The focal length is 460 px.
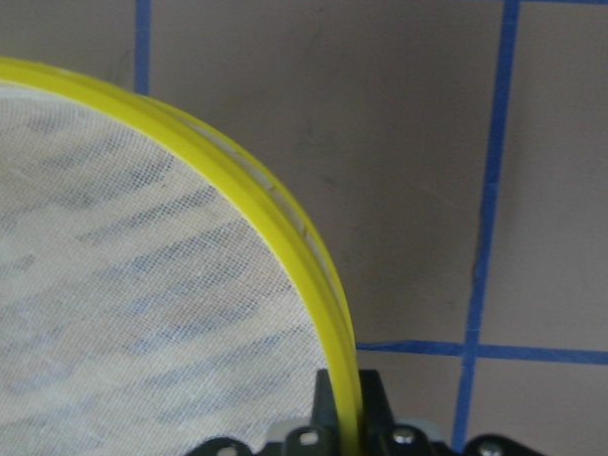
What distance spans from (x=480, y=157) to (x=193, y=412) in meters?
0.235

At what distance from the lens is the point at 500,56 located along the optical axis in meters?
0.289

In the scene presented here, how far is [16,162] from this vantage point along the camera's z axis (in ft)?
0.508

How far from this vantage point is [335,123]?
0.303m

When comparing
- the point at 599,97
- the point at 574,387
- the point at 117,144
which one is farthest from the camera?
the point at 574,387

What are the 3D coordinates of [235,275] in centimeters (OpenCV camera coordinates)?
(-2.3, 1.6, 15.6)

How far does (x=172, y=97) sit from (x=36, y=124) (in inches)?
6.53

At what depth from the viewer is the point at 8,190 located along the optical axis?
158mm

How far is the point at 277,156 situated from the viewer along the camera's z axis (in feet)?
1.016

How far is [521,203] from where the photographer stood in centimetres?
30.4

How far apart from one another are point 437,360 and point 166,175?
0.250m

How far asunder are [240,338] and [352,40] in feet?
0.705

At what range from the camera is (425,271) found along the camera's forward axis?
31.6 centimetres

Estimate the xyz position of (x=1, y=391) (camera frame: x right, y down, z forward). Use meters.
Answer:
(-0.111, 0.060, 0.170)

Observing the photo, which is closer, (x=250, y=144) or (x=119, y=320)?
(x=119, y=320)

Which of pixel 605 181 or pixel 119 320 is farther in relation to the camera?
pixel 605 181

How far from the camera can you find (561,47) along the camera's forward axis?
0.938 ft

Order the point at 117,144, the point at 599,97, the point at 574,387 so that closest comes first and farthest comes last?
the point at 117,144, the point at 599,97, the point at 574,387

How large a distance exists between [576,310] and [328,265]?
0.251 metres

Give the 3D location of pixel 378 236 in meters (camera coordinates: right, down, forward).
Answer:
(0.051, 0.006, 0.314)

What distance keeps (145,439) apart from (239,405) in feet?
0.129

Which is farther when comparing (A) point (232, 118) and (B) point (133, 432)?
(A) point (232, 118)

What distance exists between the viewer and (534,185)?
30.1 centimetres
